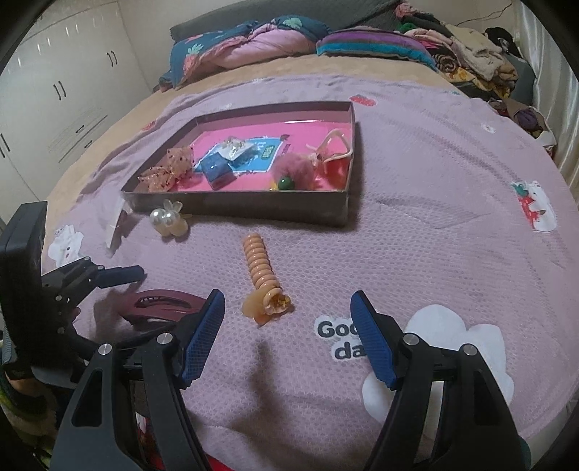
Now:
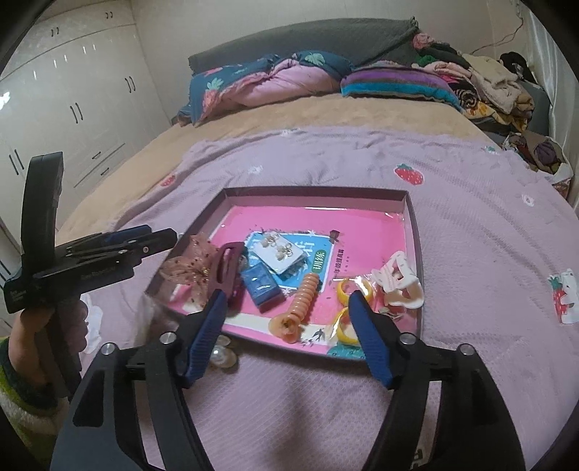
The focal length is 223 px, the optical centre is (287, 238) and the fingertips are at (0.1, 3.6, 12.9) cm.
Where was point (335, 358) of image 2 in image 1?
[272, 210]
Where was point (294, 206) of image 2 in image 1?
[254, 124]
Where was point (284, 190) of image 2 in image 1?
[245, 111]
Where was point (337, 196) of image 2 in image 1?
[290, 110]
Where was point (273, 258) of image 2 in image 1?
[229, 153]
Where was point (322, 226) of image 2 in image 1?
[275, 132]
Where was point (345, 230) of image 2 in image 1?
[295, 133]
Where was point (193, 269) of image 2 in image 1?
[163, 170]
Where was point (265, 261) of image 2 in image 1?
[222, 155]
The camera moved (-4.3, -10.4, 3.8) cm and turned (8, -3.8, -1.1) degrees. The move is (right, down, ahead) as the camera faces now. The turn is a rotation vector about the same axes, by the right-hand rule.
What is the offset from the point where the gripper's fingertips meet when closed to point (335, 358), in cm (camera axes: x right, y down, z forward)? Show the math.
In image 1: (272, 210)
Lens distortion: too large to triangulate
Depth ≈ 16.1 cm
Right of the camera ≈ 3.9 cm
Down from the camera ≈ 9.9 cm
Offset = (right, down, depth) − fingertips = (3.9, 9.9, 16.1) − (0.1, 3.6, 12.9) = (3.8, 6.3, 3.2) cm
Is that point where the fingertips would close? no
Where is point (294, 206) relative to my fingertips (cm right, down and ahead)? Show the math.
In image 1: (254, 124)
Lens distortion: too large to triangulate
Depth ≈ 35.3 cm
Right of the camera = (x − centre x) × depth ÷ focal length = (294 − 287) × 35.3 ÷ 223 = 1.1 cm
Down from the camera = (y − centre y) × depth ÷ focal length = (206 − 238) × 35.3 ÷ 223 = -5.1 cm
Offset = (right, down, depth) − fingertips = (1.1, -5.1, 35.3) − (0.1, 3.6, 12.9) = (1.0, -8.7, 22.4) cm
Is that point where the fingertips would close? no
